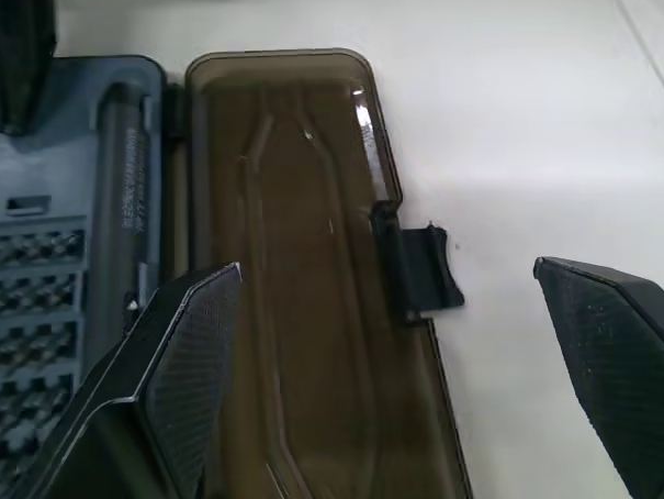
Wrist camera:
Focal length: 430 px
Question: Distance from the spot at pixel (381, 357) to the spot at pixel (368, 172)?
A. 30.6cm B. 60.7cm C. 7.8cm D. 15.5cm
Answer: C. 7.8cm

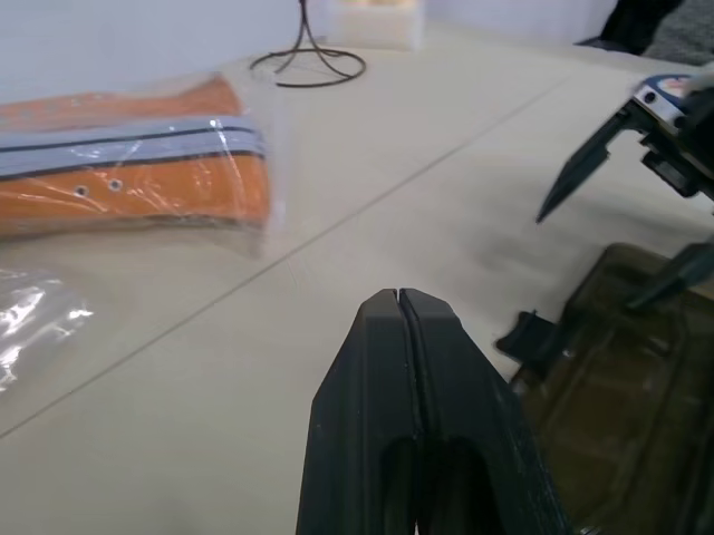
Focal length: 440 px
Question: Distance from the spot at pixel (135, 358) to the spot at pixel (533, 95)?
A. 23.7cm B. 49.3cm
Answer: B. 49.3cm

